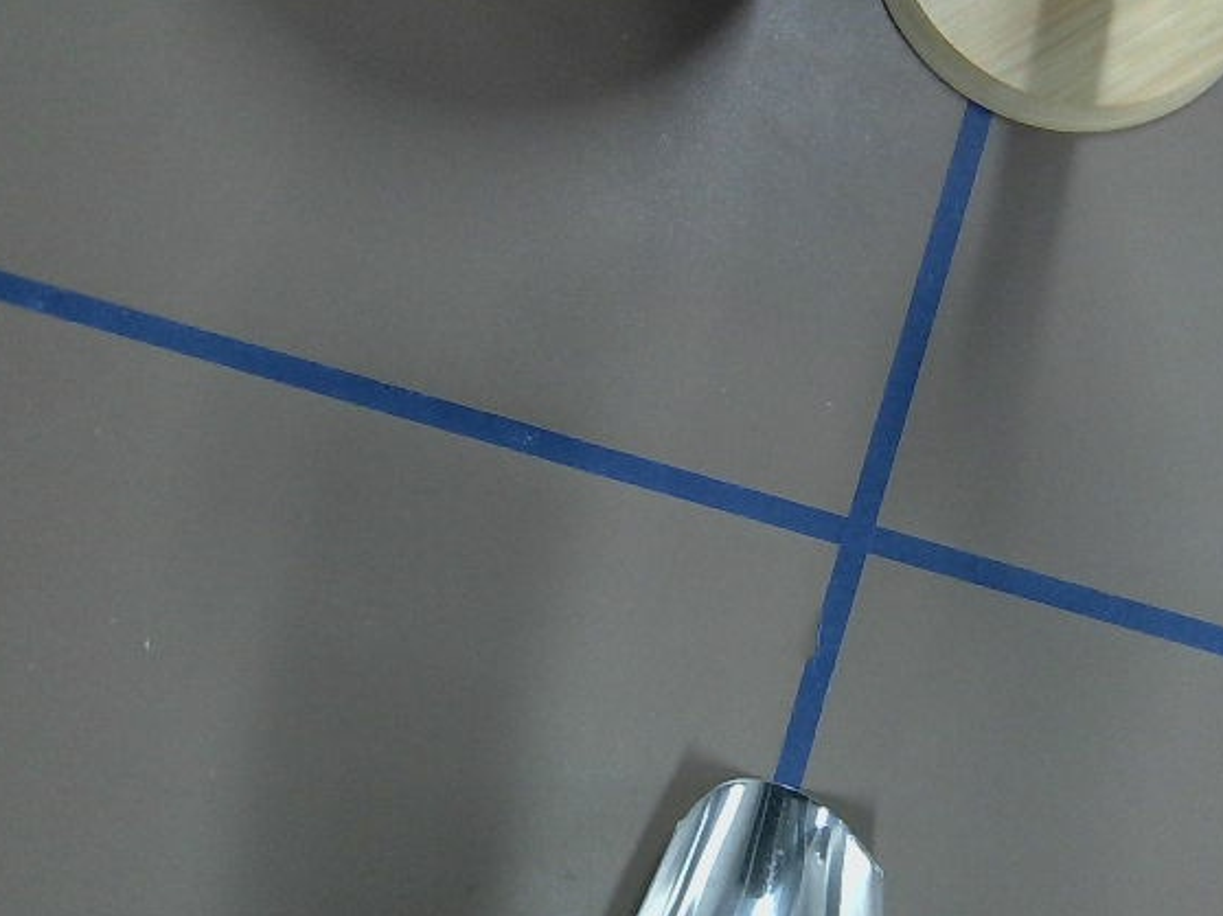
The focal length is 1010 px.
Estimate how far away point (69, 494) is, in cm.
33.8
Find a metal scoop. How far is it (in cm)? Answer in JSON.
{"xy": [763, 903], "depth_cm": 32.9}
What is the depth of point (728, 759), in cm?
34.7
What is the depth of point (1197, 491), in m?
0.360
